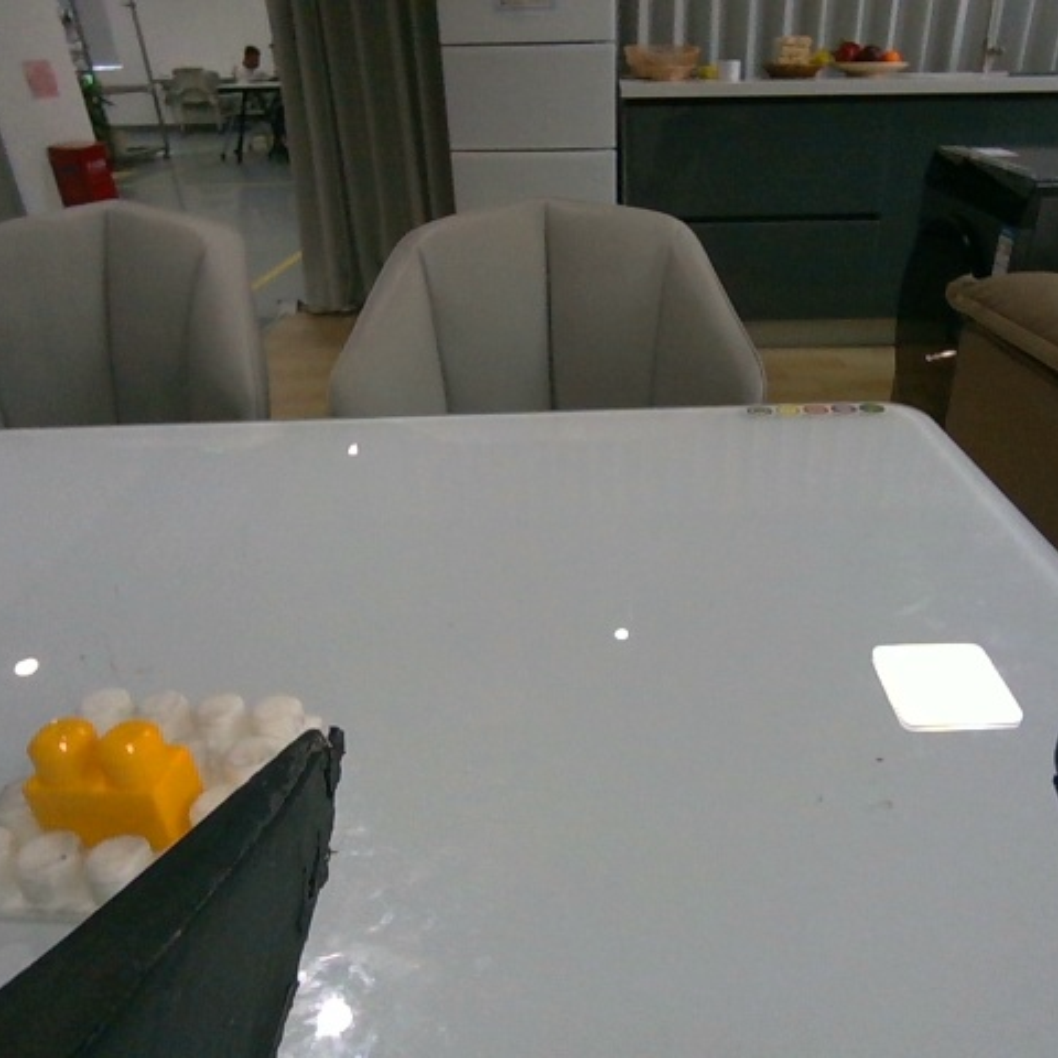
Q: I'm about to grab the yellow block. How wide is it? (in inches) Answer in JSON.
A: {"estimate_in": 2}
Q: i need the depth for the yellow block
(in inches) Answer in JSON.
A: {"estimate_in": 15}
